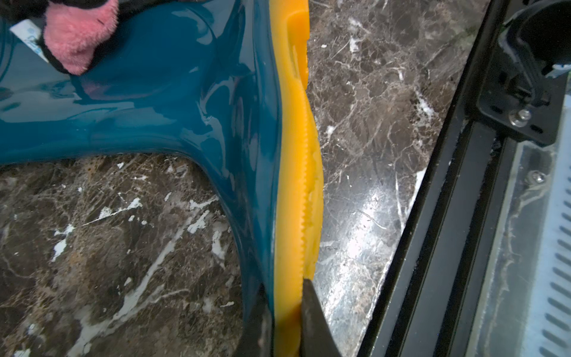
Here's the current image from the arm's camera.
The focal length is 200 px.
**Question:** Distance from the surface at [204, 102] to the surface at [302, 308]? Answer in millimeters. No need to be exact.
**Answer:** Somewhere around 138 mm.

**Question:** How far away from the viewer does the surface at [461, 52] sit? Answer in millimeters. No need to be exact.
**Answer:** Estimated at 207 mm.

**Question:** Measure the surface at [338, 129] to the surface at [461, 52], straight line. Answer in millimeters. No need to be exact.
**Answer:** roughly 161 mm

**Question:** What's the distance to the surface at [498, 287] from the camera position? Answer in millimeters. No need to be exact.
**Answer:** That's 143 mm.

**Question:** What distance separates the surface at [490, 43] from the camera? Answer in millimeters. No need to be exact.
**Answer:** 207 mm or so.

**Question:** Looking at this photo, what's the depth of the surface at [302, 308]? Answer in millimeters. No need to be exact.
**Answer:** The camera is 70 mm from the surface at [302, 308].

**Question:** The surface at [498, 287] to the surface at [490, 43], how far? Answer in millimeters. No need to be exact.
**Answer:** About 223 mm, straight-line.

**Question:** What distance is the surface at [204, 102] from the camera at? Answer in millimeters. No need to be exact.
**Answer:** About 147 mm.

